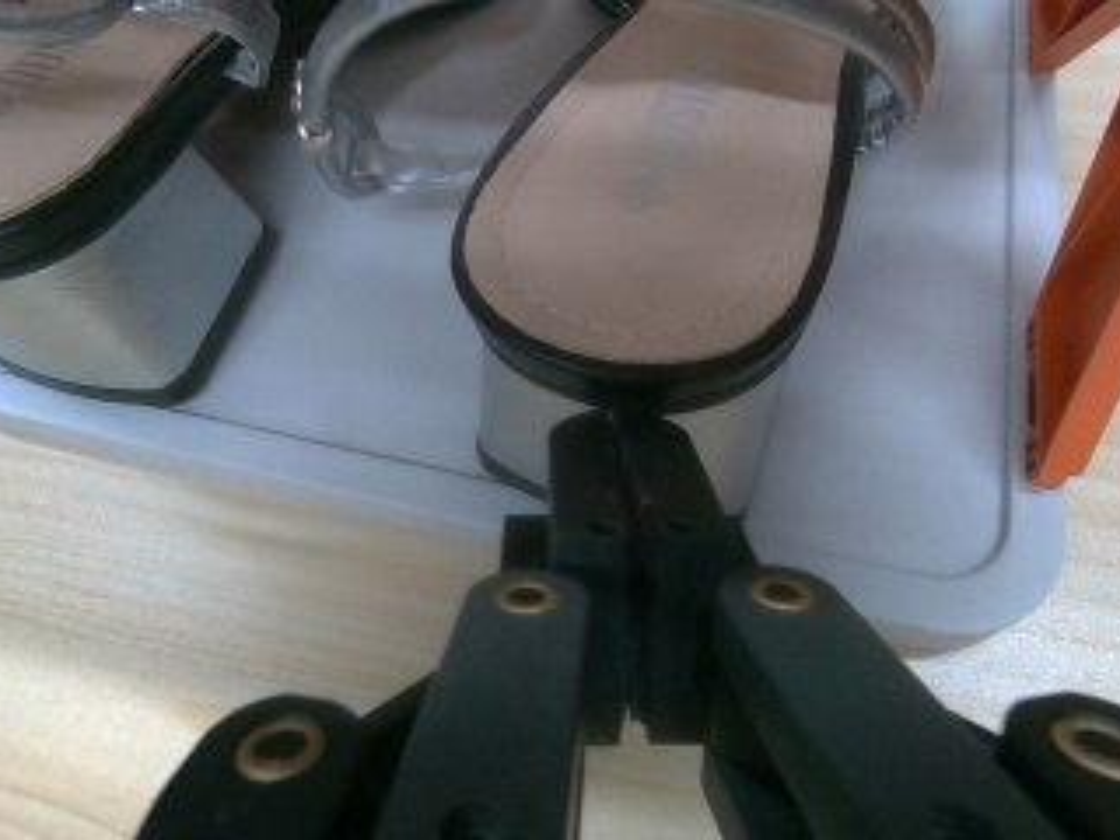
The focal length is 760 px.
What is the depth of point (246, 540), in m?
0.155
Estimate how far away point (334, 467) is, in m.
0.149
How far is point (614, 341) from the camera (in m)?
0.096
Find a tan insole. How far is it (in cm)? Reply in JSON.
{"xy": [642, 229], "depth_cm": 10.3}
